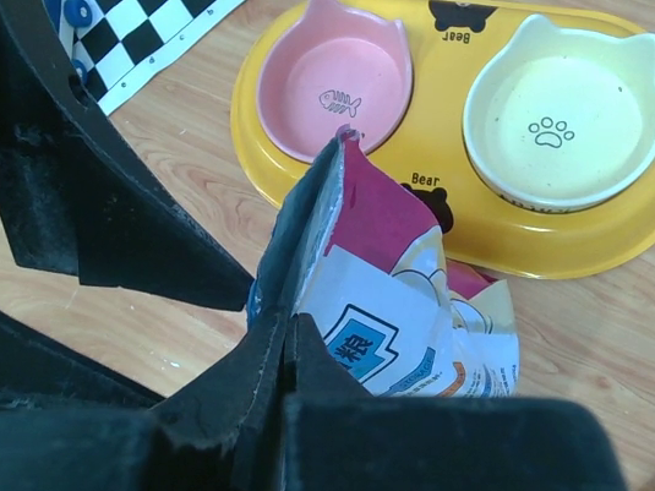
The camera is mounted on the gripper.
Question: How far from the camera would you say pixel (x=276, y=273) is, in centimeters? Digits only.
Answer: 14.2

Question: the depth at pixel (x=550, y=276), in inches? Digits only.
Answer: 15.7

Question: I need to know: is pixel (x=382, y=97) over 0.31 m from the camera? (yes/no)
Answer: Yes.

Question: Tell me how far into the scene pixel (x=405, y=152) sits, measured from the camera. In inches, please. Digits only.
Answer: 15.7

